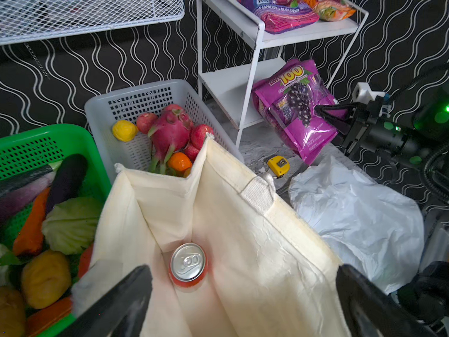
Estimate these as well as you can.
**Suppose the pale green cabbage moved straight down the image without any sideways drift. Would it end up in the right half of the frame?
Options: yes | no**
no

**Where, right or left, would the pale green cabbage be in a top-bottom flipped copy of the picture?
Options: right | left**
left

